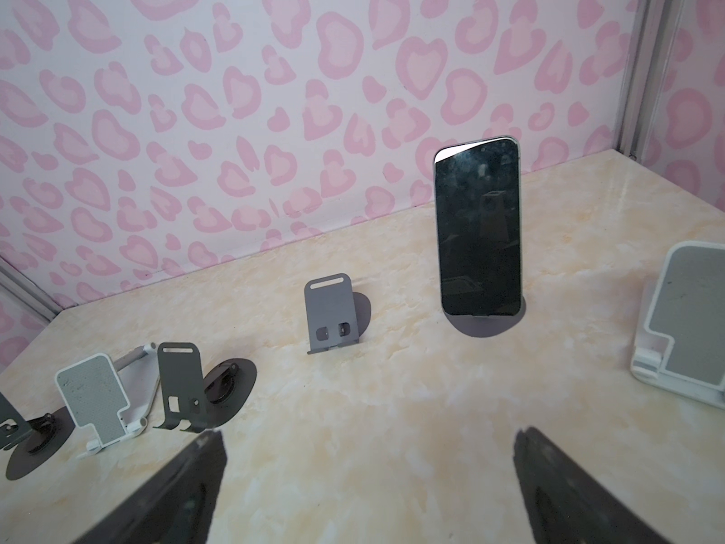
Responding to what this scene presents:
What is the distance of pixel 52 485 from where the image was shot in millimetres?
344

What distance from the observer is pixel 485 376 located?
0.279 metres

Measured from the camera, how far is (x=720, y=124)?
365 millimetres

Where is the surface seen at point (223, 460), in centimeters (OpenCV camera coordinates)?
(-4.3, 5.5, 9.6)

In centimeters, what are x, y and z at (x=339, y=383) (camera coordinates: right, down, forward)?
(-2.4, 11.1, 32.3)

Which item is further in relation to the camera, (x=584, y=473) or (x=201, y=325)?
(x=201, y=325)

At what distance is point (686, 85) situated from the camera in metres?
0.393

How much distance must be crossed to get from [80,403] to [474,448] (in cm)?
42.5

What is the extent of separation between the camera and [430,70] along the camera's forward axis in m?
0.445

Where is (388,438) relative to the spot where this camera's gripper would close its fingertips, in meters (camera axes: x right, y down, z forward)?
(0.023, 0.086, 0.173)

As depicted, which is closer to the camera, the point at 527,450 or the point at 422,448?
the point at 527,450

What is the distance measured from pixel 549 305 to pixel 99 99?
0.677 meters

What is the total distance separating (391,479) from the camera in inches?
9.61

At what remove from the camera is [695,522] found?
0.582 feet

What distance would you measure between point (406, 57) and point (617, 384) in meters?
0.444

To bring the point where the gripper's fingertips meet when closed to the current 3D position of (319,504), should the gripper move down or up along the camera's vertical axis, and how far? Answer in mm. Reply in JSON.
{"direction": "down", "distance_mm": 126}

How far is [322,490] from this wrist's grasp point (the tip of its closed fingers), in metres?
0.203

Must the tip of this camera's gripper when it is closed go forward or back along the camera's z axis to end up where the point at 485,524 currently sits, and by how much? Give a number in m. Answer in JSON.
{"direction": "forward", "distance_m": 0.112}

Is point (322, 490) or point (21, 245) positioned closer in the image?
point (322, 490)

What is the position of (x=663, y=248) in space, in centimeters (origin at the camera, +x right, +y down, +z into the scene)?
(31.9, -2.4, 31.8)

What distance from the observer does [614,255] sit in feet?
1.079

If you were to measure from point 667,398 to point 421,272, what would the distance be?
0.251 m

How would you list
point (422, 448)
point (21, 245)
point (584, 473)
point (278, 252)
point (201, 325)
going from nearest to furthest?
point (584, 473) → point (422, 448) → point (201, 325) → point (278, 252) → point (21, 245)

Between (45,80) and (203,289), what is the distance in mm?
359

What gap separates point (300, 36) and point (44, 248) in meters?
0.649

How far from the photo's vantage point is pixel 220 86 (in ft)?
1.515

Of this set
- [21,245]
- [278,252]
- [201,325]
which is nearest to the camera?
[201,325]
